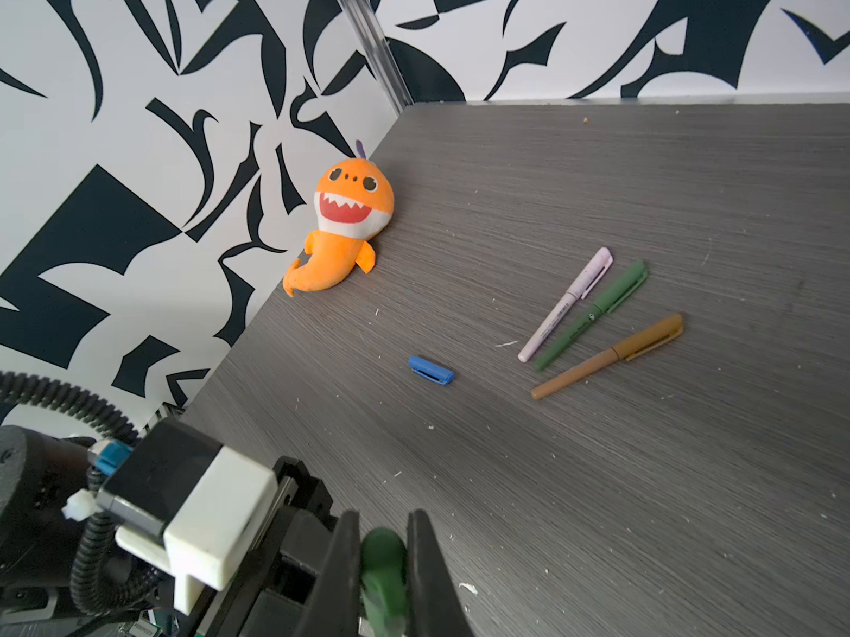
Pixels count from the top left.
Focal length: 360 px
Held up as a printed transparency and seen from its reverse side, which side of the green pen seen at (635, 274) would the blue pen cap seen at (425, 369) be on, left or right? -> right
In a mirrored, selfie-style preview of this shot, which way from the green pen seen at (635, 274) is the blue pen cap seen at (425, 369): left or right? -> right
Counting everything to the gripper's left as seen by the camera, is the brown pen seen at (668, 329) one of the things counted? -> no
